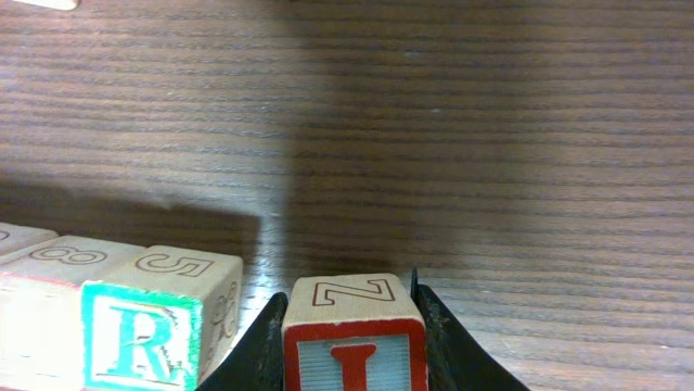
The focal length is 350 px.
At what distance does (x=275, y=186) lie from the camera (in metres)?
0.109

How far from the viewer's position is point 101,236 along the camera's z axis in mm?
113

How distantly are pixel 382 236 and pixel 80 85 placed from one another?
4.08 inches

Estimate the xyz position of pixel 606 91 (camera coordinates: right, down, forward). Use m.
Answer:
(0.076, -0.030, 0.101)

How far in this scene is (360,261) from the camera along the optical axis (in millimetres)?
111

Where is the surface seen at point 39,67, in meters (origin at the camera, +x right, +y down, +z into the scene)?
(-0.093, -0.038, 0.107)

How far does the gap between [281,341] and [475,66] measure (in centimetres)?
9.0

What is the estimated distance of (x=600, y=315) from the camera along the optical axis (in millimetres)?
110

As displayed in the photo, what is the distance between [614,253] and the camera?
10.7 cm

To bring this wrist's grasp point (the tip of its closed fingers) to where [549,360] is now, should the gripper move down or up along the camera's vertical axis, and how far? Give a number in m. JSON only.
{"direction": "down", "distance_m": 0.019}

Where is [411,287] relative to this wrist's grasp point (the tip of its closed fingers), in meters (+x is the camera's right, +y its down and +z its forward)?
(0.021, -0.006, 0.014)

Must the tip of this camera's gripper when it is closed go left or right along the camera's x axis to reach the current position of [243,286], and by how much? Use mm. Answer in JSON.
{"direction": "left", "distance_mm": 32}

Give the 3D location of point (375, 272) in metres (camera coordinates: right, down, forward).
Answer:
(0.010, 0.025, 0.111)

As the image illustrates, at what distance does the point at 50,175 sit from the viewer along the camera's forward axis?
111 mm

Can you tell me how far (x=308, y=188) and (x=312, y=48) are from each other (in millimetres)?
41

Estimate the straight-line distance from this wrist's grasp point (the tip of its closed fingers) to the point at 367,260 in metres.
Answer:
0.023

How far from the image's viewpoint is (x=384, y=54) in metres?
0.102

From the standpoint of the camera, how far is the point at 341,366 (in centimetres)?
7.3

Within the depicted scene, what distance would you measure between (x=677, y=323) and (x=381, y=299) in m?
0.101

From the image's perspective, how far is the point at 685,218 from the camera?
0.105m

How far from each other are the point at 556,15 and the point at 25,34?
0.156 m
